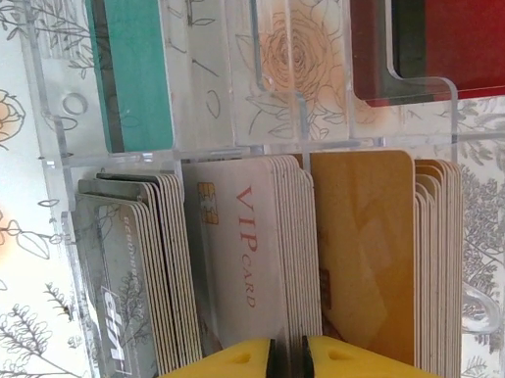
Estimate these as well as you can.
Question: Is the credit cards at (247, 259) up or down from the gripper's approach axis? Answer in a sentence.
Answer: In the end effector's frame, pointing straight at the credit cards at (247, 259) requires the gripper to move up.

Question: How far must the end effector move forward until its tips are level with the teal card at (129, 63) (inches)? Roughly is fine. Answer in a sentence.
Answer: To be level with the teal card at (129, 63), the gripper must still advance 3 in.

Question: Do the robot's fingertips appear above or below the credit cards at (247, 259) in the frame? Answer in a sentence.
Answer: In the frame, the robot's fingertips are below the credit cards at (247, 259).

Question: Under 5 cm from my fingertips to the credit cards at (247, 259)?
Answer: Yes.

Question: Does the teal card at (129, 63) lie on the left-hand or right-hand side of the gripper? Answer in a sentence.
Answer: The side of the gripper that the teal card at (129, 63) is on is the left.

